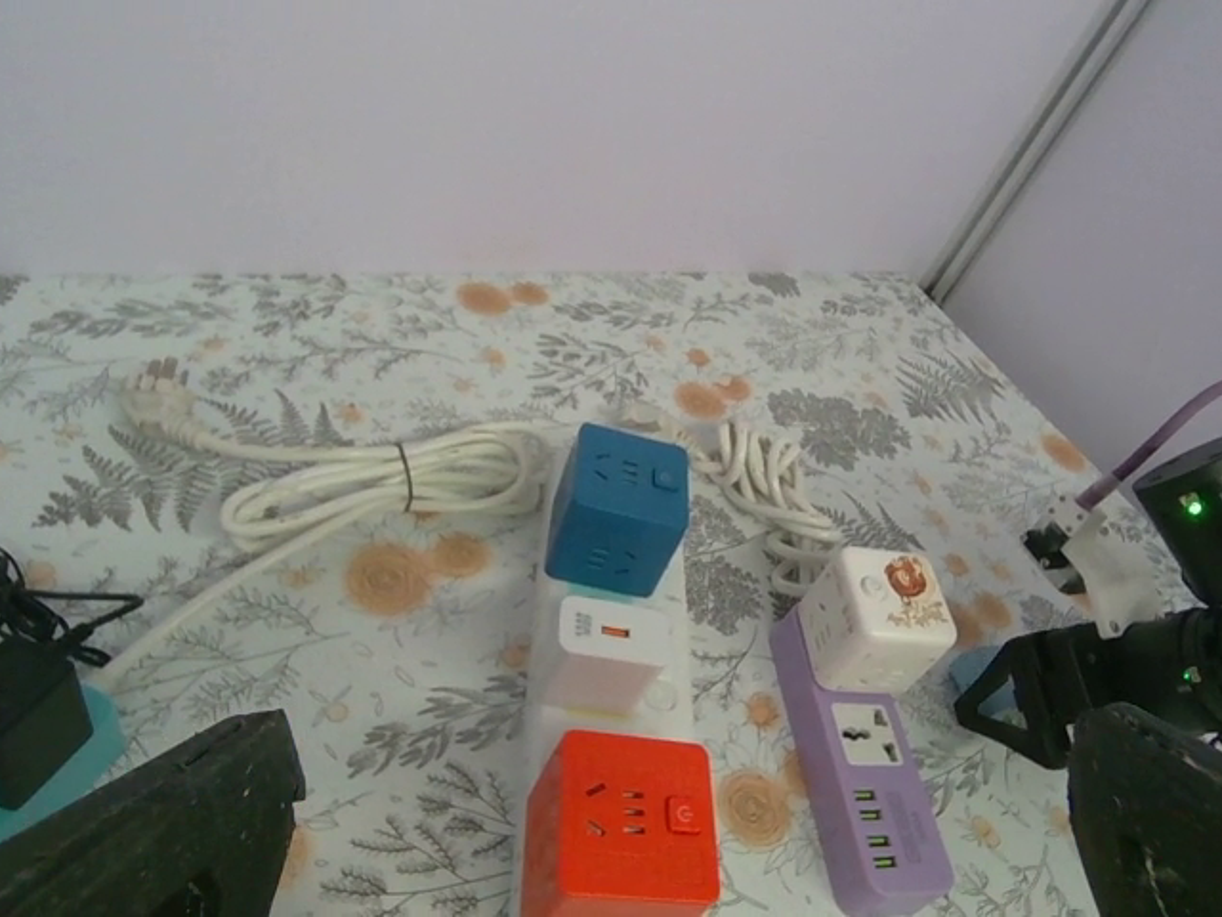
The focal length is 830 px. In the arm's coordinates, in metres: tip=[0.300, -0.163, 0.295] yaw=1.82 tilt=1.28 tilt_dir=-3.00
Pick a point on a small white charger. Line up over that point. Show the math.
Small white charger: at (875, 612)
Where the gripper would land: below the picture
Error right in the picture ~ 0.175 m
Error up in the picture ~ 0.202 m
Picture right, in the arm's axes = (cos(yaw), sin(yaw)) = (cos(1.82), sin(1.82)) = (-0.247, 0.969)
Picture up, in the arm's axes = (-sin(yaw), cos(yaw)) = (-0.969, -0.247)
Move = error right * picture right + error up * picture up = 0.175 * (-0.247, 0.969) + 0.202 * (-0.969, -0.247) = (-0.239, 0.120) m
New position = tip + move = (0.300, -0.163) + (-0.239, 0.120) = (0.061, -0.043) m
Distance to move = sqrt((-0.239)**2 + 0.120**2) = 0.267 m
Lined up already (within 0.02 m)? 0.267 >= 0.02, so no
